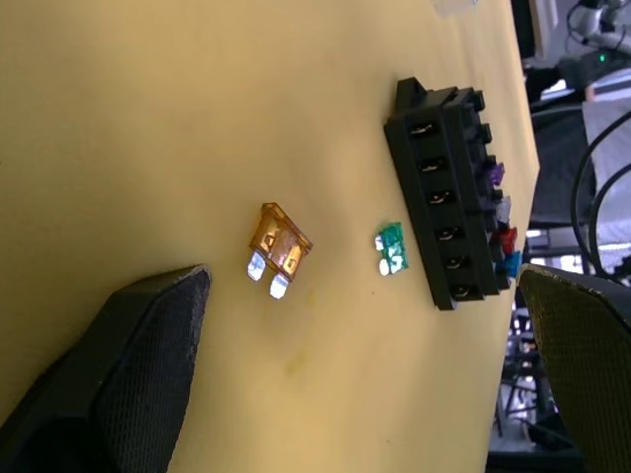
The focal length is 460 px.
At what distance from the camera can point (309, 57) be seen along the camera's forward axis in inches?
5.68

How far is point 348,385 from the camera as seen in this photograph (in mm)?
137

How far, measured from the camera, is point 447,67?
28.0cm

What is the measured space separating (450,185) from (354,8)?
0.08 m

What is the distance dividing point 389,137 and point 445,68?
0.12 meters

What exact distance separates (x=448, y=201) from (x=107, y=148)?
0.14 meters

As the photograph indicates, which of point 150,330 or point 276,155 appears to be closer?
point 150,330

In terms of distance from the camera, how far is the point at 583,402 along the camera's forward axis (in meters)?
0.08

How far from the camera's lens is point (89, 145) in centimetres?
8.0

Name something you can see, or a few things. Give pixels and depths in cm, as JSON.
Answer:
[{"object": "fuse box", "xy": [441, 199], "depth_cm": 18.7}]

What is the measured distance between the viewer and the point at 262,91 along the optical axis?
4.79 inches

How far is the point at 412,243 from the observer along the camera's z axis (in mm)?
195

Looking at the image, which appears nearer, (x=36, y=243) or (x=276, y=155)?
(x=36, y=243)

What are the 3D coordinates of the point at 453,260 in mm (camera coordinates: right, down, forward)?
(61, 10, 200)

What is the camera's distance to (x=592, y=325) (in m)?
0.07

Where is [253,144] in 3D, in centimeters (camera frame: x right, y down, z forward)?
(-1.6, -2.3, 11.6)

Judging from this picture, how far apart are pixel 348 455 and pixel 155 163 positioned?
0.10 metres

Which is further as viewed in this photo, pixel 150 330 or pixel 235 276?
pixel 235 276
